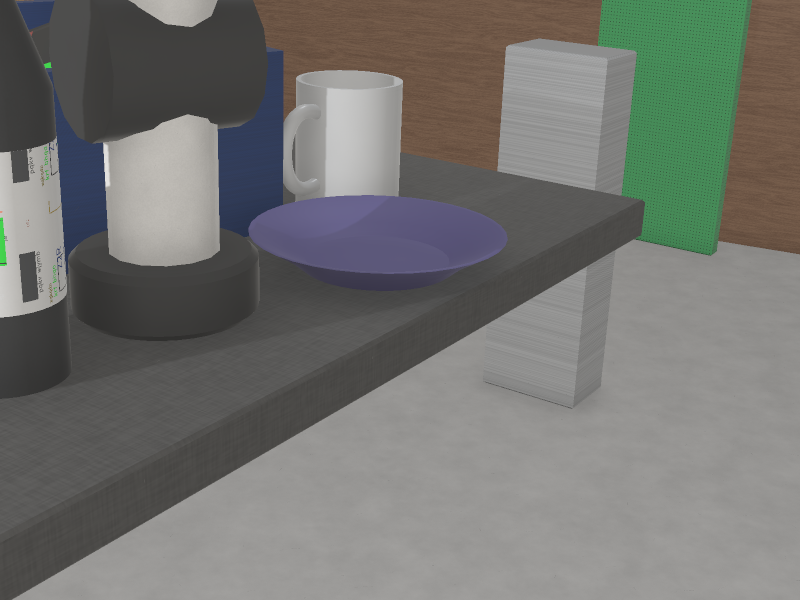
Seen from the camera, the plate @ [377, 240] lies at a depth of 30.1 inches.
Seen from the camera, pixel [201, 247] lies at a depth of 24.4 inches.
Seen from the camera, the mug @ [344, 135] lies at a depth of 31.4 inches.
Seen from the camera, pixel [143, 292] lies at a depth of 23.3 inches.
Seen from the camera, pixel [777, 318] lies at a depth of 106.4 inches.
